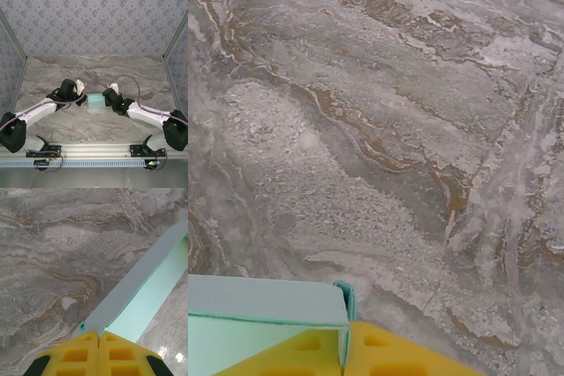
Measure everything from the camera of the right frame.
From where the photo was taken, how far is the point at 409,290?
0.21 m

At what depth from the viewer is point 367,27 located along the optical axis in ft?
0.93

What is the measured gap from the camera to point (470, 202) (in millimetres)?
237

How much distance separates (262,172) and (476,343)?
151mm

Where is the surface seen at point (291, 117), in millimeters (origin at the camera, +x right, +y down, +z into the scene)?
(-54, -45, 244)

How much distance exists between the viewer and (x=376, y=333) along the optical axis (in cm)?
8.4

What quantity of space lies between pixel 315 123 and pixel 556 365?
0.627ft

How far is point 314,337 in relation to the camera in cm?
8.2

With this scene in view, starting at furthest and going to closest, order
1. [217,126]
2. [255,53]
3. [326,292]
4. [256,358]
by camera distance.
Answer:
[255,53] > [217,126] > [326,292] > [256,358]

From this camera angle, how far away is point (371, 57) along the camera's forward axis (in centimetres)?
27.2

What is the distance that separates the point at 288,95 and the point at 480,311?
0.17 metres

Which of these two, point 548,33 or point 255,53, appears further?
point 548,33

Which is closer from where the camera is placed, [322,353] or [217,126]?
[322,353]

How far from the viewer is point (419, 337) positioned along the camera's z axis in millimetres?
201

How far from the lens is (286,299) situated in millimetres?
86

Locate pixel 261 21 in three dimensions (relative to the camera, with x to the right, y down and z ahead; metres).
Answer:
(-0.082, -0.120, 0.273)

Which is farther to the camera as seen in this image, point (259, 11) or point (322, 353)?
point (259, 11)

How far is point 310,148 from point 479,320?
0.14 meters

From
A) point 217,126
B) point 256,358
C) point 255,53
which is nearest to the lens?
point 256,358

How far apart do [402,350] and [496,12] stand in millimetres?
295

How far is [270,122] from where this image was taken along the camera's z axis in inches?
9.48

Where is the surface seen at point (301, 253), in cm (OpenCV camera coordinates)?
(-4.1, 3.6, 21.0)

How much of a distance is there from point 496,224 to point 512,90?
0.10 metres
